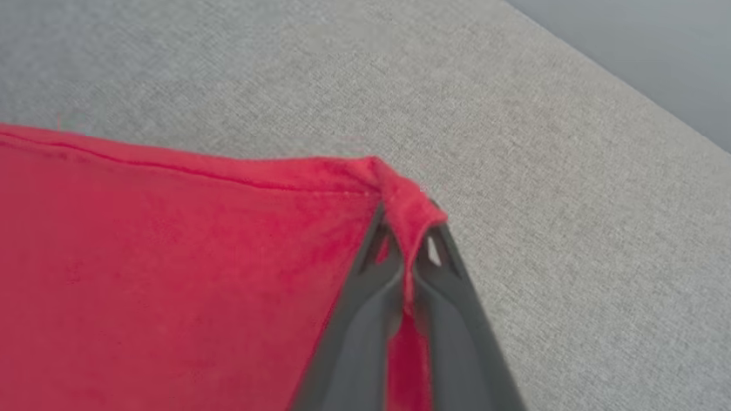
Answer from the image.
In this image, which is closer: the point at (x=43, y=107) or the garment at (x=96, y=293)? The garment at (x=96, y=293).
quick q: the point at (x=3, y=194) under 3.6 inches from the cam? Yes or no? No.
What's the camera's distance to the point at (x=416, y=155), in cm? 23.2 centimetres.
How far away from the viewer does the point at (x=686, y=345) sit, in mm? 222 millimetres.
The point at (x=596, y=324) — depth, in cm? 21.9 centimetres.
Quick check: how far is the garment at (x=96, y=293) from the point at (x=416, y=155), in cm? 15.8 centimetres.
